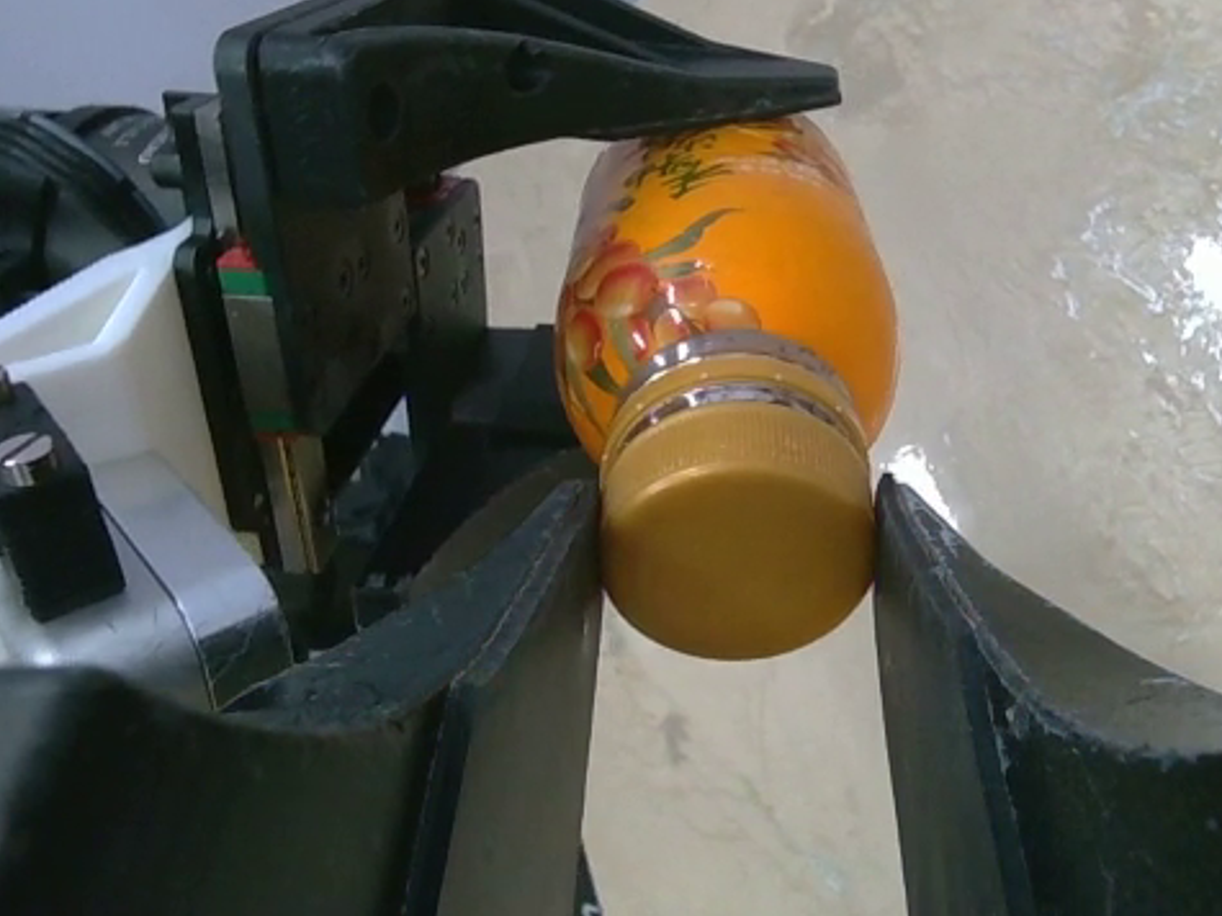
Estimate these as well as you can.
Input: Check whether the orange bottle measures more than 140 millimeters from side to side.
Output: no
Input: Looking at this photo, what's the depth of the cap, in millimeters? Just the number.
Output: 132
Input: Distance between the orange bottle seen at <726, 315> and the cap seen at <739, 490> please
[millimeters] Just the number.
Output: 36
